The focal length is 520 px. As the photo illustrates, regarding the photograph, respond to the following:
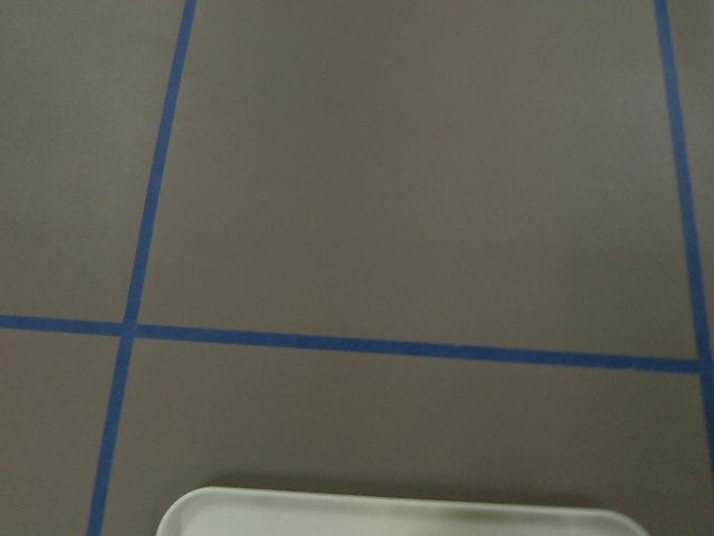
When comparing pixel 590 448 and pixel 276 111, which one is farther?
pixel 276 111

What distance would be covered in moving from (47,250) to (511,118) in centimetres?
36.8

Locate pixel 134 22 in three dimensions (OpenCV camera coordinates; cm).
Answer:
(-19.1, -21.2, 44.3)

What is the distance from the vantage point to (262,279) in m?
0.377

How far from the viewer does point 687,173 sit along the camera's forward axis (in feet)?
1.269

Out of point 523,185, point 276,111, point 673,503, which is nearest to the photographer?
point 673,503

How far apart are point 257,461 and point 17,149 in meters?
0.312

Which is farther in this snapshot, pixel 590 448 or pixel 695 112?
pixel 695 112

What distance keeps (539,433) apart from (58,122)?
0.434 metres

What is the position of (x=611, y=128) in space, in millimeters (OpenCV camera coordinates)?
(196, -109, 399)

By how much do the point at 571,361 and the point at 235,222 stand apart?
0.259m

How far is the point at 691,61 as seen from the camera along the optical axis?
1.356 ft

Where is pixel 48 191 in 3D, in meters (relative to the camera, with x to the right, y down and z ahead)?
(-0.240, -0.062, 0.402)

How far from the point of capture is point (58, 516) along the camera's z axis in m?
0.338

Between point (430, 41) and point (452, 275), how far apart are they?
200 millimetres

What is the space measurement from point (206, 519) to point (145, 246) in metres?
0.196

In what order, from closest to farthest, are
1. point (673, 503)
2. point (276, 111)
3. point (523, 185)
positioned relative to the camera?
point (673, 503), point (523, 185), point (276, 111)

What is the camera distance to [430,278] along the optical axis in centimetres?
37.2

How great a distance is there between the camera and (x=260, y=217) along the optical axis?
0.390 m

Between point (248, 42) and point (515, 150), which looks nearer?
point (515, 150)

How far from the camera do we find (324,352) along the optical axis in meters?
0.361

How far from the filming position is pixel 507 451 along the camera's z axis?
0.339 metres

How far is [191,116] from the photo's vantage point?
0.416m
